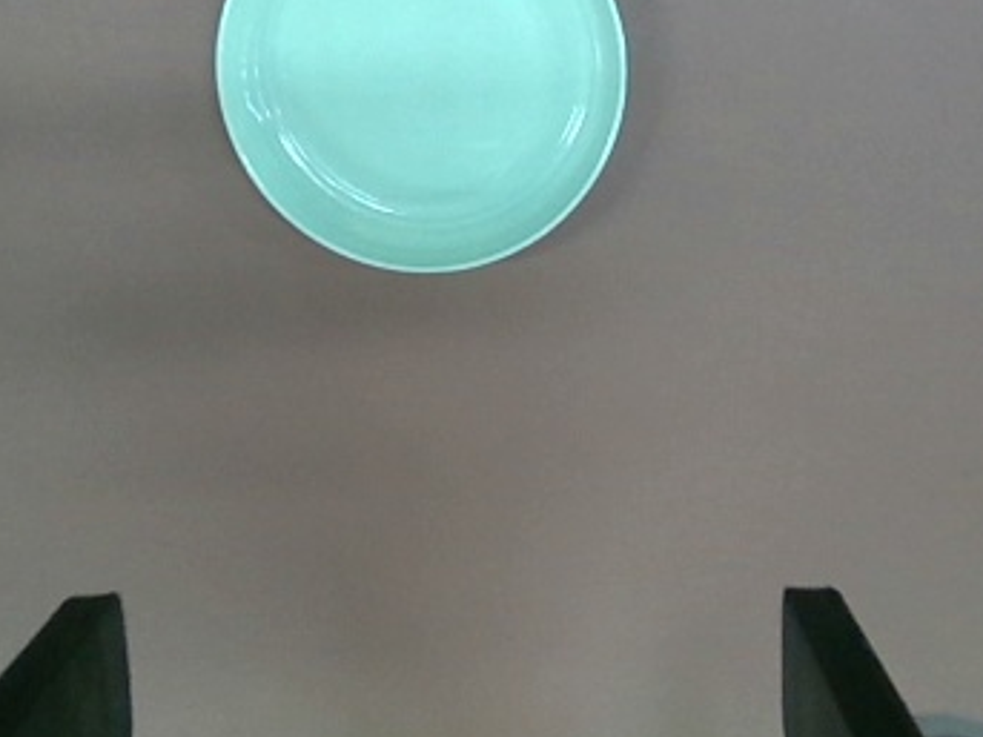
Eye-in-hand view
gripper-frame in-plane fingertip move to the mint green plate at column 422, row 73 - left by 4 centimeters, up by 8 centimeters
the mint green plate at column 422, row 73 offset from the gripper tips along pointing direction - 41 centimeters
